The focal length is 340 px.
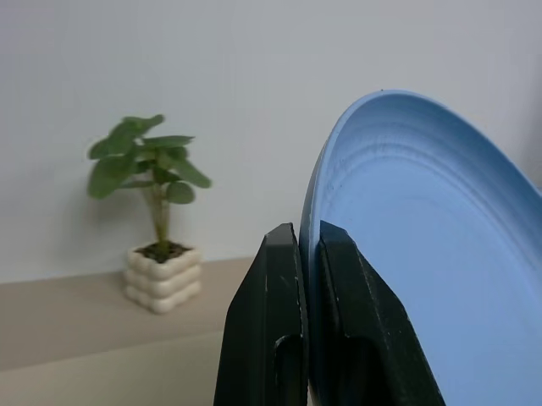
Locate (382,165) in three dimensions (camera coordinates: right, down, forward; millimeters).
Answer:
(53, -18, 158)

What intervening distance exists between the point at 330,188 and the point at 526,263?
0.151 meters

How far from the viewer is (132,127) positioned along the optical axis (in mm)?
422

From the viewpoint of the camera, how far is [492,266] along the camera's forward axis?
0.184 meters

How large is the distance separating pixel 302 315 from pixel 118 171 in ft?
1.333

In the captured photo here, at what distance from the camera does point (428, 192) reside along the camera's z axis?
0.176m

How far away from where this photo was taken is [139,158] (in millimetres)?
444

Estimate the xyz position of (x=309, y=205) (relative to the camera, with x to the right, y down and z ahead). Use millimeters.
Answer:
(10, 0, 88)

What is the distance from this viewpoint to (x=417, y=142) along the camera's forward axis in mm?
175

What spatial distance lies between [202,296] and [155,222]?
5.50 inches

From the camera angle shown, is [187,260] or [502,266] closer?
[502,266]

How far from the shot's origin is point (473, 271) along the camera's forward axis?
17.5 cm

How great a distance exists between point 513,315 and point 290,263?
17.0 centimetres

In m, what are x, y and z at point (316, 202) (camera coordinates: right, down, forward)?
(0.012, 0.000, 0.087)

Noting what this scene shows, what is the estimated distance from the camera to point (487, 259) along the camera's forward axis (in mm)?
185

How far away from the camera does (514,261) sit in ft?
0.636

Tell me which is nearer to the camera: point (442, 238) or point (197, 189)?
point (442, 238)

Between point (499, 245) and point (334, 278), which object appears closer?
point (334, 278)

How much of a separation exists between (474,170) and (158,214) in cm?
41.2

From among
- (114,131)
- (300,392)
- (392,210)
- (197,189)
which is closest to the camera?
(300,392)

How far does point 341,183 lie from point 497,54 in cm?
92.0

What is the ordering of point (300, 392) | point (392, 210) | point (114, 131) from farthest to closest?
point (114, 131) > point (392, 210) > point (300, 392)

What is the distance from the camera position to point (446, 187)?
0.607 feet
